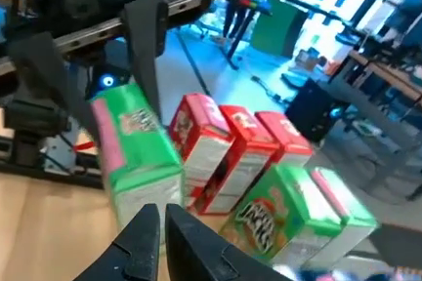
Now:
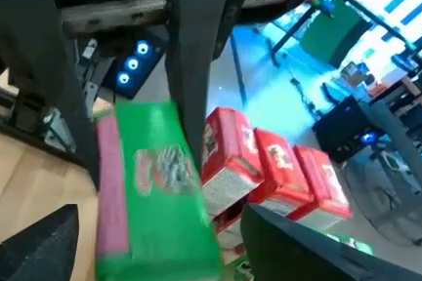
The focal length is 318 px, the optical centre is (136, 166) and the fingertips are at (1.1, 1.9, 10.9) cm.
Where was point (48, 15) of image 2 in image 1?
[48, 43]
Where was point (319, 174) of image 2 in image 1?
[279, 127]
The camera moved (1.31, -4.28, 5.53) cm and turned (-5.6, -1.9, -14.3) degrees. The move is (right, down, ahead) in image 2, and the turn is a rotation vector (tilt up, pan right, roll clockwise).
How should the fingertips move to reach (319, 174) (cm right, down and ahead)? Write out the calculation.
In image 1: (279, 127)
Lens distortion: small
With the camera's turn undone = (279, 127) rotated by (5.6, 1.9, 14.3) degrees = (303, 134)
Disparity in y = 134 - 174 = -40 px
Pixels from centre = 134 - 166 = -32 px
Depth = (focal length * move down - pixels from centre * move ahead) / disparity = (318 * (-4.28) - (-32) * 5.53) / (-40) = (-1361.04 - (-176.96)) / (-40) = -1184.08 / (-40) = 29.6 cm
Right of the camera = (x - centre x) * depth / focal length = (319 - 136) * 29.6 / 318 = 17.0 cm
Down from the camera = (y - centre y) * depth / focal length = (174 - 166) * 29.6 / 318 = 0.7 cm
Offset = (right, down, depth) - fingertips = (17.0, 0.7, 29.6) - (1.1, 1.9, 10.9) = (15.9, -1.2, 18.7) cm
Between the fingers? no
